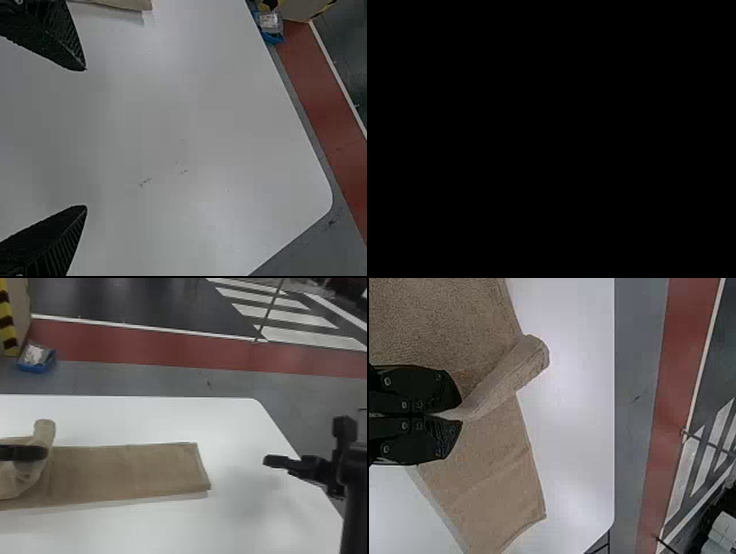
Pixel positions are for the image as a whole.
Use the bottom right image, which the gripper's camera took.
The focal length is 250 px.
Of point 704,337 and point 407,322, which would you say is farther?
point 704,337

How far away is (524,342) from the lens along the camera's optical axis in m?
0.32

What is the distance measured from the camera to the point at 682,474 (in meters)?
3.87

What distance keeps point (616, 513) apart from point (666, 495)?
4.514 feet

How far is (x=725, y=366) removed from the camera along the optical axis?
10.510 ft

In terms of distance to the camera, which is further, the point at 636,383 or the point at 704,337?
the point at 704,337

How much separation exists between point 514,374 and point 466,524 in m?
0.27

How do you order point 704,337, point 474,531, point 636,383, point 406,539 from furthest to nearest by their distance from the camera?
point 704,337, point 636,383, point 474,531, point 406,539

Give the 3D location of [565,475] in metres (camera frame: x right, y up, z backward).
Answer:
(0.028, -0.129, -0.546)

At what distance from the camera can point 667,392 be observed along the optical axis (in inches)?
99.25

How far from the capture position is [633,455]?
8.518 feet

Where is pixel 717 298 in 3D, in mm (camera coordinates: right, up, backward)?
(1569, 1124, -2386)

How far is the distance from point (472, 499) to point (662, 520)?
15.071ft

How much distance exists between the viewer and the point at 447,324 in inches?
10.14

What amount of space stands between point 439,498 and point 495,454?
0.330 feet

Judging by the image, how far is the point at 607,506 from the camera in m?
0.76

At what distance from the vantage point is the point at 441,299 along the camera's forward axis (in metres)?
0.24
